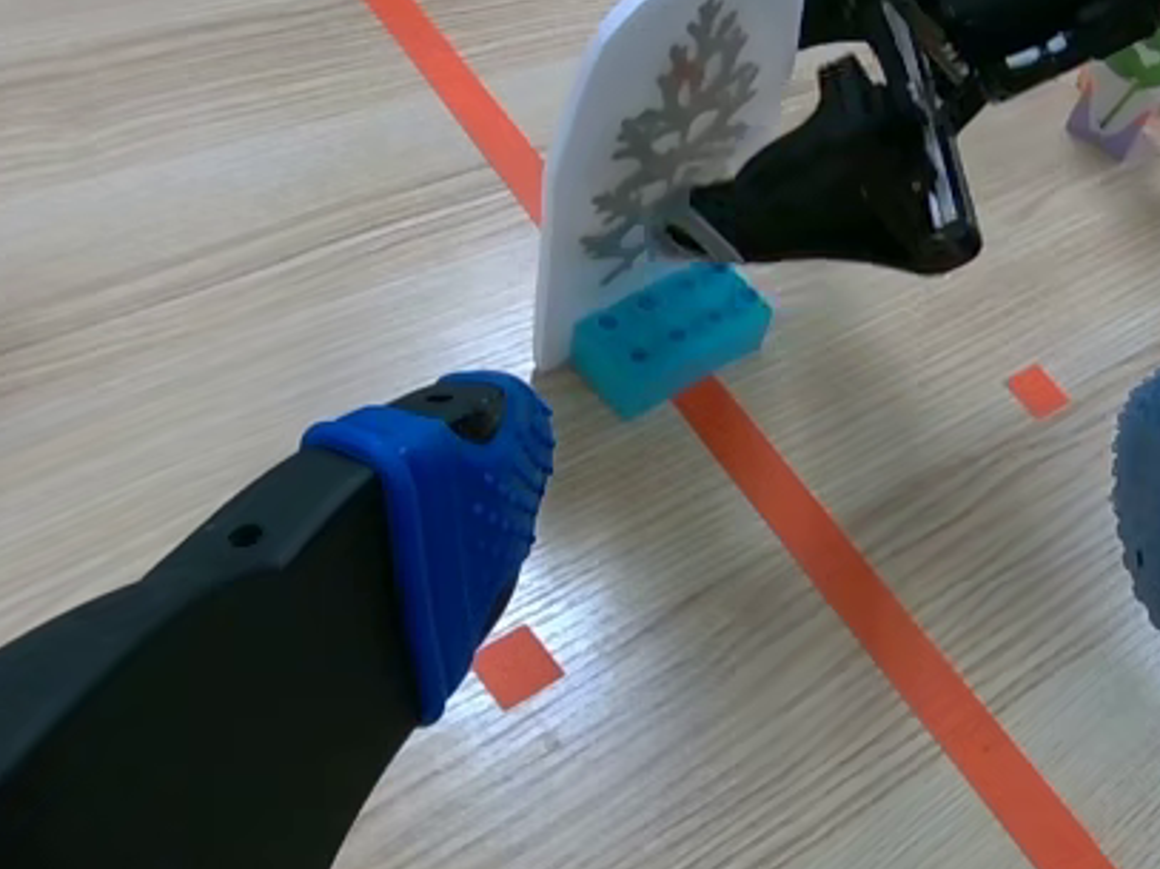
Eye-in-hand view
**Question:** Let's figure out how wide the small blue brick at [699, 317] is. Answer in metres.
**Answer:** 0.036 metres

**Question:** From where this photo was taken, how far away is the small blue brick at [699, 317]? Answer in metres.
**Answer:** 0.385 metres

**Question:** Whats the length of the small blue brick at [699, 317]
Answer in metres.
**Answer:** 0.067 metres

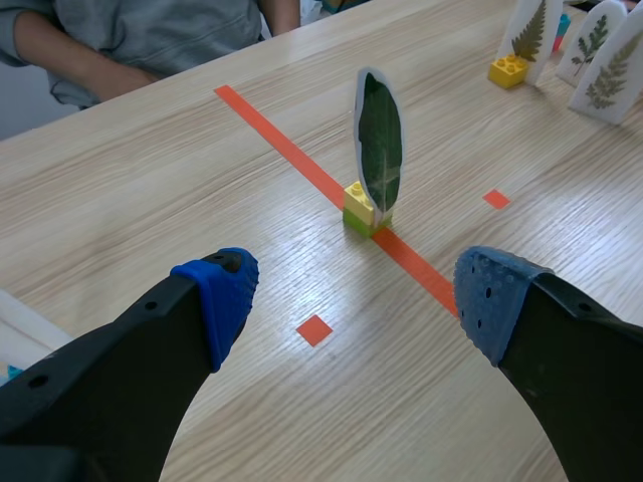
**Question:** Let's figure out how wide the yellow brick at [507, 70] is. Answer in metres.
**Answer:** 0.044 metres

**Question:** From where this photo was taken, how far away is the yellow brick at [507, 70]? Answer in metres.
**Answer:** 0.472 metres

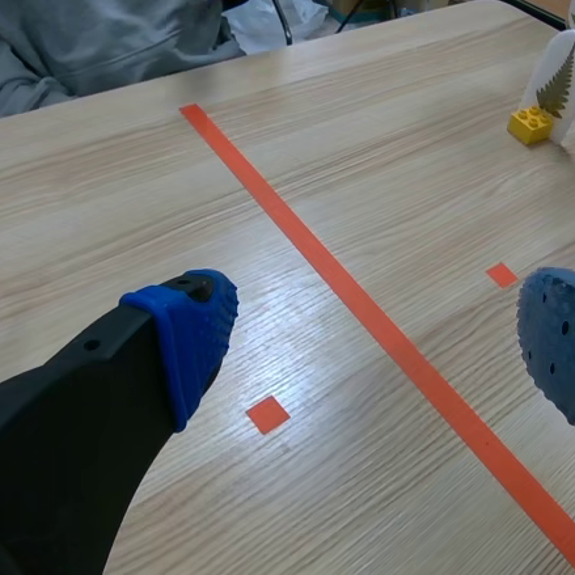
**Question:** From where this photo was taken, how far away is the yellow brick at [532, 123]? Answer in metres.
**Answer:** 0.526 metres

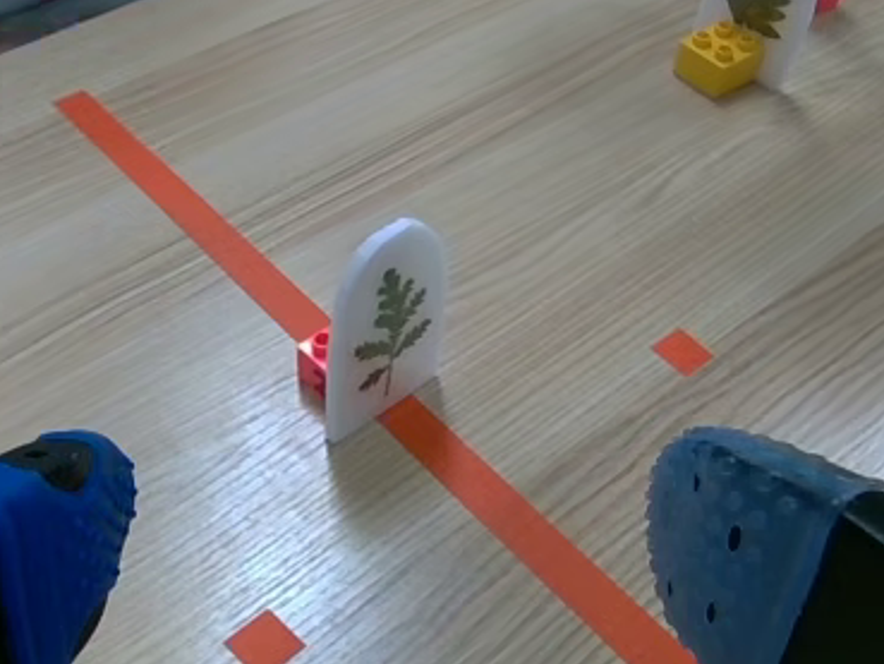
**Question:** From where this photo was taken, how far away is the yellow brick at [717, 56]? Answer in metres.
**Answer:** 0.497 metres

